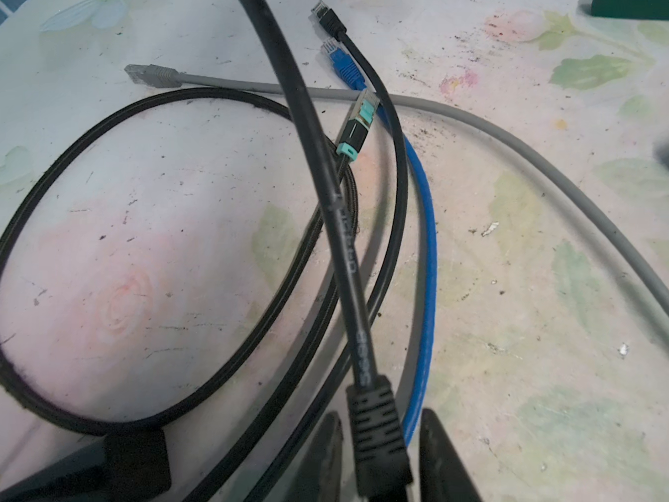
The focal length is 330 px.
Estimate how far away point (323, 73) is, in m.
0.249
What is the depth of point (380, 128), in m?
0.222
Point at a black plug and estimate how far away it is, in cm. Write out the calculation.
Location: (378, 438)
Endpoints: (352, 442), (402, 431)
Span in the image = sqrt((402 - 352)**2 + (442 - 431)**2) = 51 px
Real span ~ 1.2 cm
Distance = focal length * real span / span in the image = 330 * 1.2 / 51 = 7.8 cm
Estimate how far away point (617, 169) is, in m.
0.191
